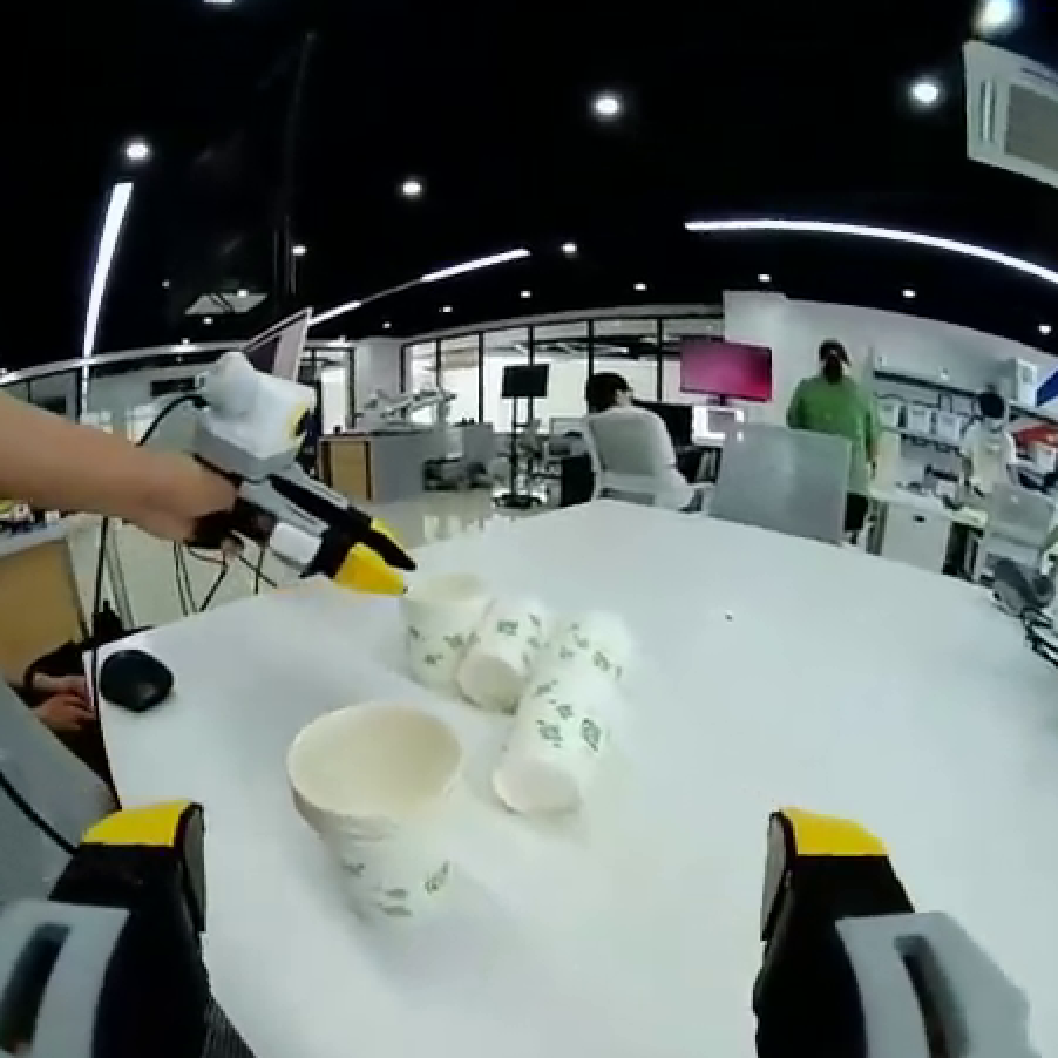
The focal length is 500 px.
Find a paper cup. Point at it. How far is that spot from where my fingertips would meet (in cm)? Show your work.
Where the fingertips would meet: at (523, 779), depth ≈ 12.8 cm
Paper cup: at (512, 632), depth ≈ 38.4 cm
Ahead = object depth - fingertip depth = 38.4 - 12.8 = 25.6 cm
Right of the fingertips ≈ 1.2 cm
Down from the fingertips ≈ -1.3 cm
Straight-line distance = sqrt(ahead^2 + right^2 + down^2) = sqrt(25.6^2 + 1.2^2 + (-1.3)^2) = 25.7 cm
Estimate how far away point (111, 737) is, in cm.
31.3
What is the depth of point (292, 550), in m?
0.302
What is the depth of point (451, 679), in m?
0.411
